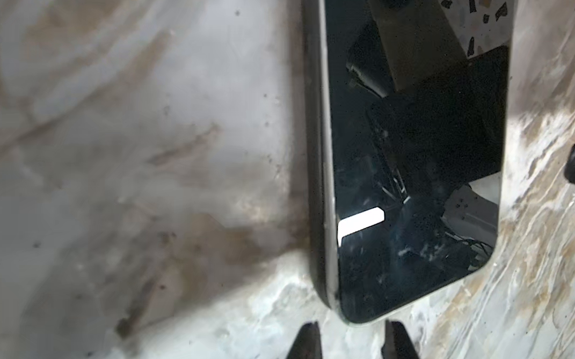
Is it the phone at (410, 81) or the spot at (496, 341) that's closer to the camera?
The phone at (410, 81)
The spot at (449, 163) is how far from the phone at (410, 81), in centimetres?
About 3.2 cm
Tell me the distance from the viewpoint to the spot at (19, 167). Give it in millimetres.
About 88 mm
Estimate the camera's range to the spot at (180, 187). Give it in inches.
About 4.0 in
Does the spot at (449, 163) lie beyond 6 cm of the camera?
Yes
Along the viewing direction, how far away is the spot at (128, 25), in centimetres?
About 8.5 cm
